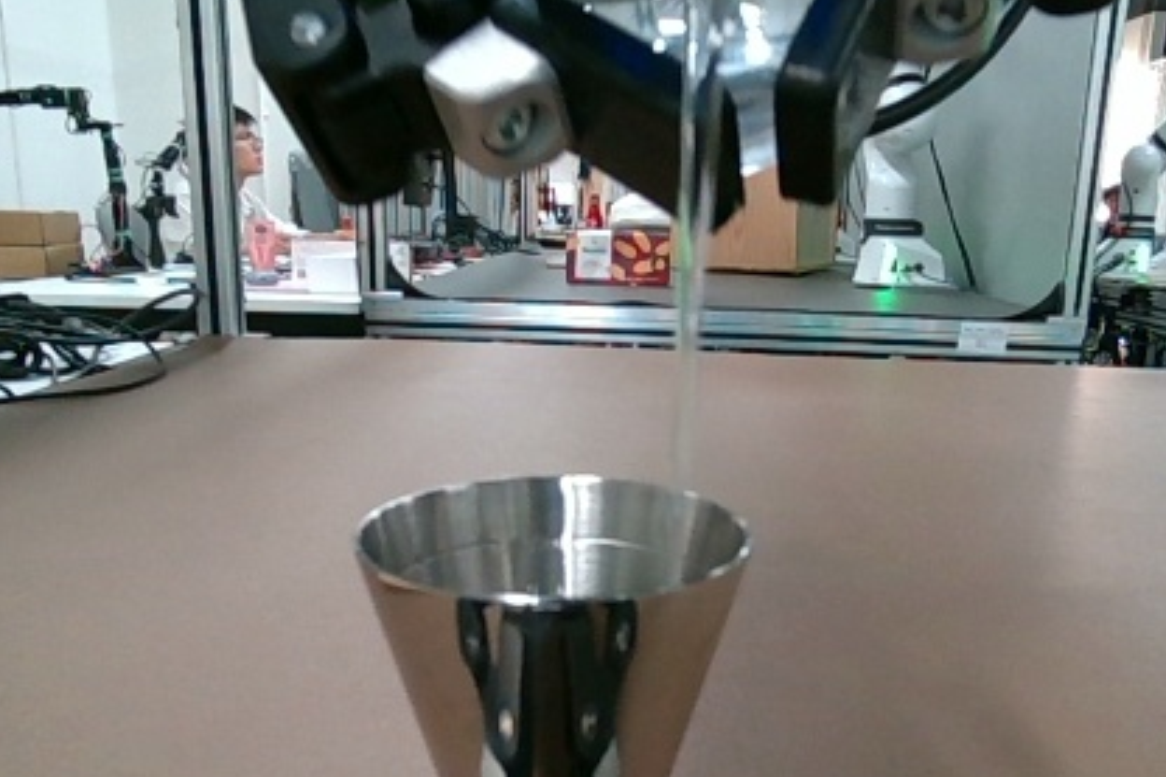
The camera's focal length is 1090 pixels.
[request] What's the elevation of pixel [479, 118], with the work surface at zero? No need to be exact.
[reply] 17 cm
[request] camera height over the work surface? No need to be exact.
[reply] 15 cm
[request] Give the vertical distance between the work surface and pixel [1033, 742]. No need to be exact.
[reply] 0 cm
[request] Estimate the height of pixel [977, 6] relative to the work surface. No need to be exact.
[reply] 19 cm
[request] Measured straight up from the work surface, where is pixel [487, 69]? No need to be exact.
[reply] 18 cm
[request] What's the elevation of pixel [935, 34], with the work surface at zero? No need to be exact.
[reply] 19 cm
